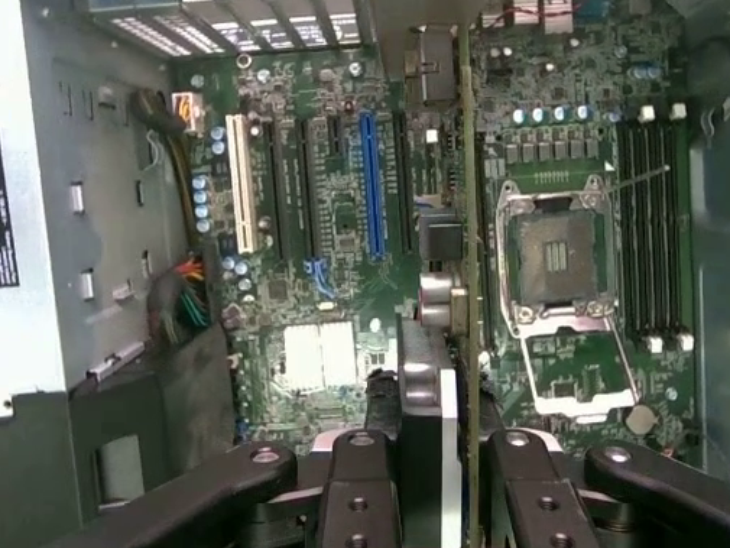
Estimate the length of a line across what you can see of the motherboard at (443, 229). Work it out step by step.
Real size ~ 31.7 cm
Opposite edges: (202, 238), (689, 220)
Size in the image = sqrt((689 - 202)**2 + (238 - 220)**2) = 487 px
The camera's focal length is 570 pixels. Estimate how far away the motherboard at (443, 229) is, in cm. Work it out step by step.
Distance from the camera = focal length * real size / size in the image = 570 * 31.7 / 487 = 37.1 cm
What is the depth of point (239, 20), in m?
0.290
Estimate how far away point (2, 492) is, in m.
0.225
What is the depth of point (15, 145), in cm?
21.8
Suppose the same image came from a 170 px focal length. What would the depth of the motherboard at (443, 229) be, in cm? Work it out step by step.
Distance from the camera = focal length * real size / size in the image = 170 * 31.7 / 487 = 11.1 cm
